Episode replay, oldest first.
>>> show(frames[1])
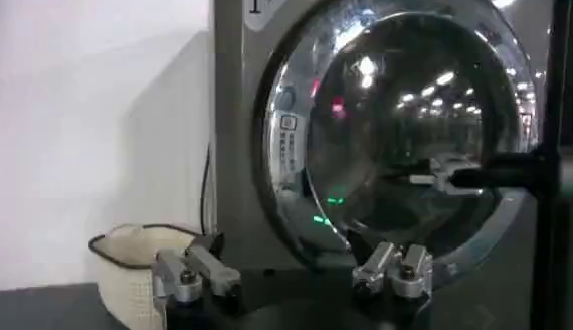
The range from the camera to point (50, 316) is 109 cm.
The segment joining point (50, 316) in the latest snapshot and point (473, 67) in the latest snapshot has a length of 142 cm.
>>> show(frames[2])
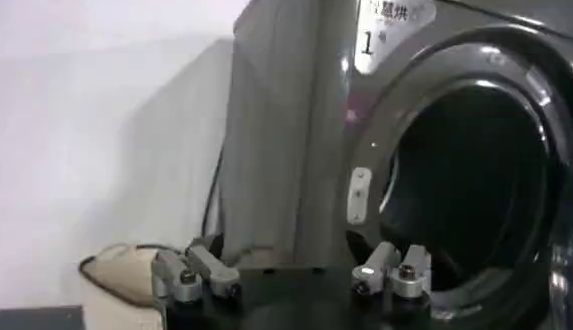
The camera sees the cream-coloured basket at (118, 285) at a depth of 93 cm.
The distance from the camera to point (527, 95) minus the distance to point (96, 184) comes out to -53 cm.
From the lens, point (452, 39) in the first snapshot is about 61 cm away.
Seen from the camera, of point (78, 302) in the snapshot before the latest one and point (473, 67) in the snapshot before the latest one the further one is point (78, 302) in the snapshot before the latest one.
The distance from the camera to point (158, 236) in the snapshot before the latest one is 126 cm.
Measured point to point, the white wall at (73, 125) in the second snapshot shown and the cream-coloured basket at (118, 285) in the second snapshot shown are 58 cm apart.
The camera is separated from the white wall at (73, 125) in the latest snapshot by 112 cm.
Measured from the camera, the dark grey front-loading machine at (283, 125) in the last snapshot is 58 cm away.
